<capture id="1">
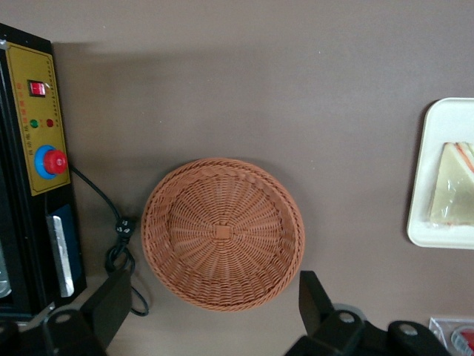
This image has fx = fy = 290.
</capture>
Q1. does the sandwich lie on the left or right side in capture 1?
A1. Right

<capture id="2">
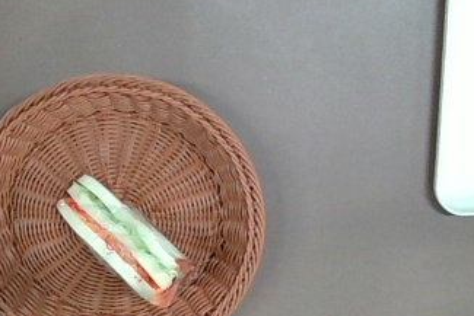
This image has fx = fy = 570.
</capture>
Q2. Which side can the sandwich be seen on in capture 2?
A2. Left

